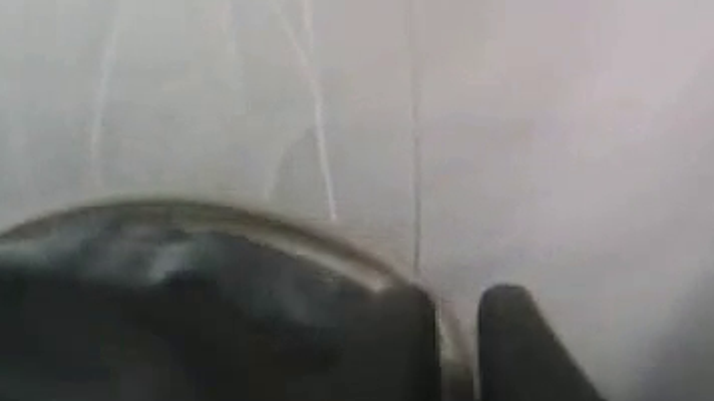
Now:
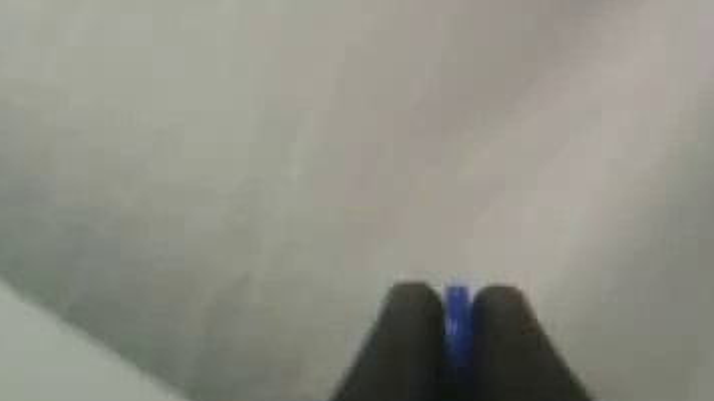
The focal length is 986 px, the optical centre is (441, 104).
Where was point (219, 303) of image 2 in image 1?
[274, 180]
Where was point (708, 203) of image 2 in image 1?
out of view
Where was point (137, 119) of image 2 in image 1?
out of view
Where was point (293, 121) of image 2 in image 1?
out of view
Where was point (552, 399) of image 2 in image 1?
on the gripper
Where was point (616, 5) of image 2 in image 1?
out of view
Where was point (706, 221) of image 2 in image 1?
out of view
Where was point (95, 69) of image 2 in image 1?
out of view
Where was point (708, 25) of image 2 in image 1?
out of view
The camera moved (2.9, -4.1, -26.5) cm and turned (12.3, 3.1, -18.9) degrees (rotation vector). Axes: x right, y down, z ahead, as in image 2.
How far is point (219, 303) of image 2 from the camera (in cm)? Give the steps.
Match in image 1: (274, 180)
Lens distortion: small
With the camera's turn undone = (274, 180) rotated by (-12.3, -3.1, 18.9) degrees = (160, 327)
Shift in x = 160 - 219 = -59 px
Pixels from centre = 160 - 441 = -281 px
Depth = (focal length * move right - pixels from centre * move ahead) / shift = (986 * 2.9 - (-281) * (-26.5)) / (-59) = (2859.4 - 7446.5) / (-59) = -4587.1 / (-59) = 77.7 cm
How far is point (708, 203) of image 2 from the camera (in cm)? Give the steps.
Match in image 1: out of view, so can't triangulate
Depth ≈ 60.8 cm
